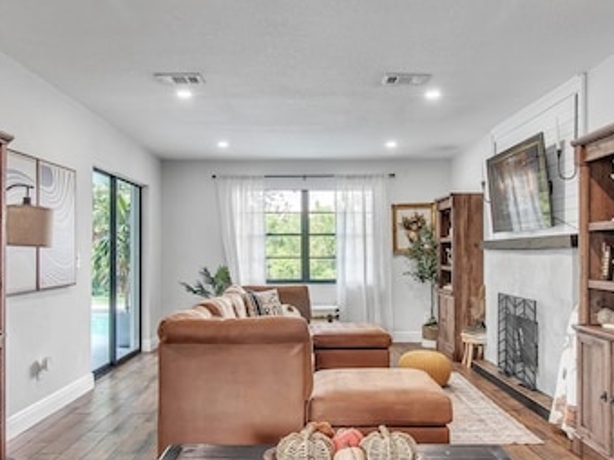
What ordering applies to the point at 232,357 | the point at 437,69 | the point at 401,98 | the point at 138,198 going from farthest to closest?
the point at 138,198 → the point at 401,98 → the point at 437,69 → the point at 232,357

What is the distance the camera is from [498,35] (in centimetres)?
356

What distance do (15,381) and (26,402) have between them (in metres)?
0.24

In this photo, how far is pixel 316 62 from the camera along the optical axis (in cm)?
401

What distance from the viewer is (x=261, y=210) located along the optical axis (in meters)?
8.19

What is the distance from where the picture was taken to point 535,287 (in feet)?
17.0

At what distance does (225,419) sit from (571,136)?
3.32m

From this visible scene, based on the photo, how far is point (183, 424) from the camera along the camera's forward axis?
3.16 metres

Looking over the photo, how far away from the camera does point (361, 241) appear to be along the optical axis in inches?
321

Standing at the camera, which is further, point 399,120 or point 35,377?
point 399,120

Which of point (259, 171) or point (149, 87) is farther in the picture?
point (259, 171)

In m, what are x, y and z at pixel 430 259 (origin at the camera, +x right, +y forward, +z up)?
(1.64, 7.82, -0.41)

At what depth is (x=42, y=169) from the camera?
4424 millimetres

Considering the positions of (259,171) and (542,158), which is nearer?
(542,158)

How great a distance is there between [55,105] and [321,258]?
446 cm

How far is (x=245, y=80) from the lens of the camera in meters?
4.42

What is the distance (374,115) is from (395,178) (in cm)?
282

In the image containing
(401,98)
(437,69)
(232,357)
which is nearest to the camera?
(232,357)

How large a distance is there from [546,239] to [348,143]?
114 inches

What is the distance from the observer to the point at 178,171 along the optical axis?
27.0 feet

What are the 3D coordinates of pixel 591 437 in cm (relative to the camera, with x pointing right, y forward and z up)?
(167, 339, -122)

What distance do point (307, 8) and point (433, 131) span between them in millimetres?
3483

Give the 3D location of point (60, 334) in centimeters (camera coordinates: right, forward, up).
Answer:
(-200, 473, -85)
